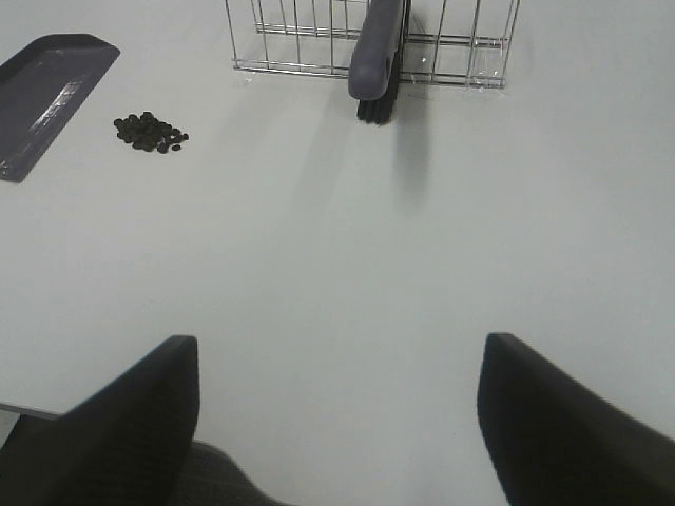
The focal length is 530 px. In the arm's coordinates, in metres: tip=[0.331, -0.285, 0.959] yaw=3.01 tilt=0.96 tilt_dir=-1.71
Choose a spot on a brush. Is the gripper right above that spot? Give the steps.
Brush: at (378, 53)
Where the gripper would land: below the picture
Offset right in the picture ≈ 0.034 m
Offset up in the picture ≈ 0.265 m
Picture right, in the arm's axes = (cos(yaw), sin(yaw)) = (cos(3.01), sin(3.01)) = (-0.991, 0.131)
Picture up, in the arm's axes = (-sin(yaw), cos(yaw)) = (-0.131, -0.991)
Move = offset right × picture right + offset up × picture up = 0.034 × (-0.991, 0.131) + 0.265 × (-0.131, -0.991) = (-0.068, -0.258) m
New position = tip + move = (0.331, -0.285) + (-0.068, -0.258) = (0.263, -0.543) m
Length of the move = √((-0.068)² + (-0.258)²) = 0.267 m
Lined up (within 0.02 m)? 0.267 ≥ 0.02, so no
